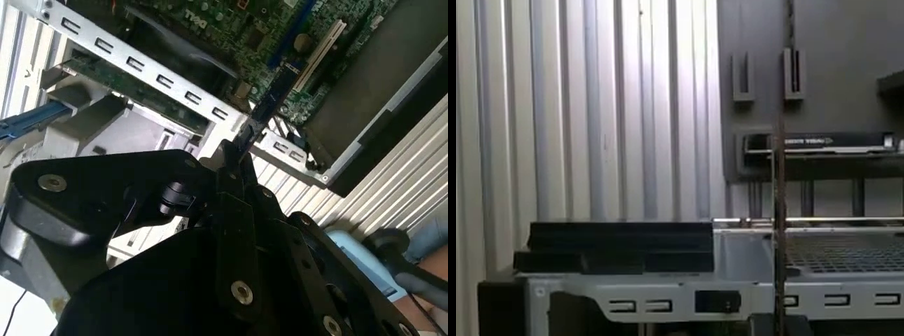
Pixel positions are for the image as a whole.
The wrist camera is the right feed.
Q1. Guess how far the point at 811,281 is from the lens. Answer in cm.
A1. About 21.6 cm

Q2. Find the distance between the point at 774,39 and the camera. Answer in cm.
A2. About 37.0 cm

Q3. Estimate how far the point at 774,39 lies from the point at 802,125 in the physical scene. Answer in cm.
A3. About 6.6 cm

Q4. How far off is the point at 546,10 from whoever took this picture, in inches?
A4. About 15.3 in

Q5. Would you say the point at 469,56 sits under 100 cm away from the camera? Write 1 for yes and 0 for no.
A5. 1

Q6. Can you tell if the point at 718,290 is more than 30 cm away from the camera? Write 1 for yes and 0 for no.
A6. 0

